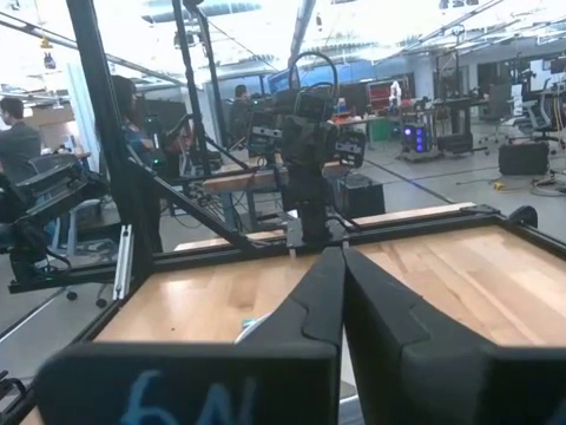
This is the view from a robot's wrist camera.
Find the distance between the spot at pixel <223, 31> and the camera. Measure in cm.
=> 414.3 centimeters
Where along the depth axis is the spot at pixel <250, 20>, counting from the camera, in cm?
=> 420.8 centimeters
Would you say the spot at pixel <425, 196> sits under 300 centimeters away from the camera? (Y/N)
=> N
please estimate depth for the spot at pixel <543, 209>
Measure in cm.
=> 316.9 centimeters
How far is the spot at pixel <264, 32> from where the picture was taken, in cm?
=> 427.6 centimeters
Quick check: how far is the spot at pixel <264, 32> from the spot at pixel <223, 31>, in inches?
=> 18.1 inches
